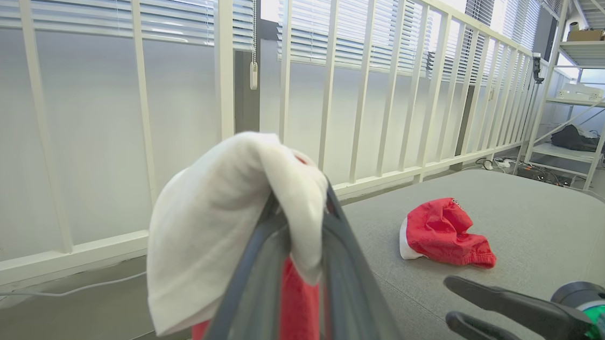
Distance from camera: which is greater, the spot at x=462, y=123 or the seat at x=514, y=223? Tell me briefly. The spot at x=462, y=123 is the farther one.
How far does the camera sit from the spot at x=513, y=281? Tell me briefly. The spot at x=513, y=281 sits about 44 cm away.
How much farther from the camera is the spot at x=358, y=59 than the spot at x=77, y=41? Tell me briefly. About 43 cm.
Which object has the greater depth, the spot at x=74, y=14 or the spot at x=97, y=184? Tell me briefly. The spot at x=97, y=184, it's more distant.
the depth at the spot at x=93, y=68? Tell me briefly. Somewhere near 68 cm.
